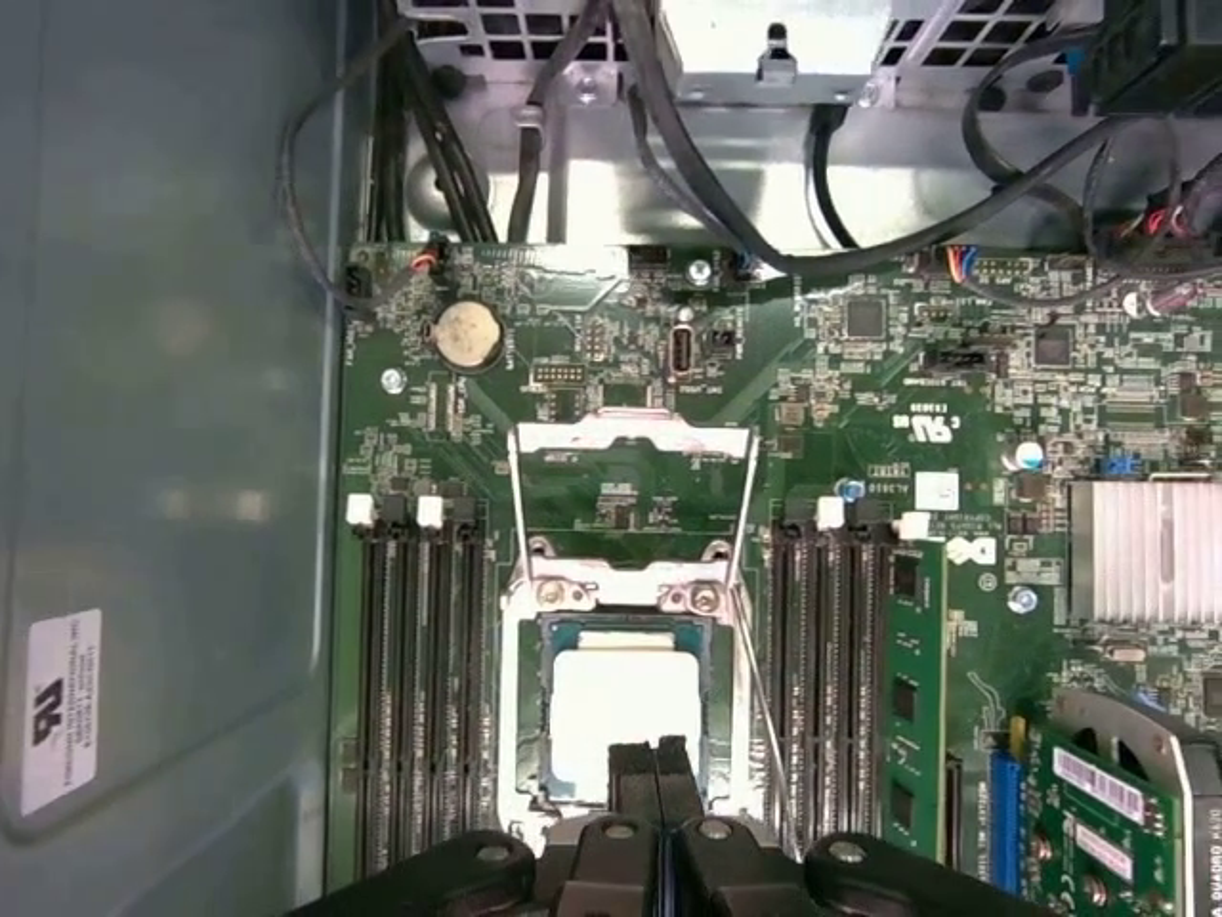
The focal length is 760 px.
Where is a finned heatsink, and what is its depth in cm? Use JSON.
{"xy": [1148, 554], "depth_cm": 22.1}
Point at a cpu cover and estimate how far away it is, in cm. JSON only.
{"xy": [634, 426], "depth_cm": 23.2}
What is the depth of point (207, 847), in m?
0.17
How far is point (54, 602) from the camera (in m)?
0.12
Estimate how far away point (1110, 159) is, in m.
0.24
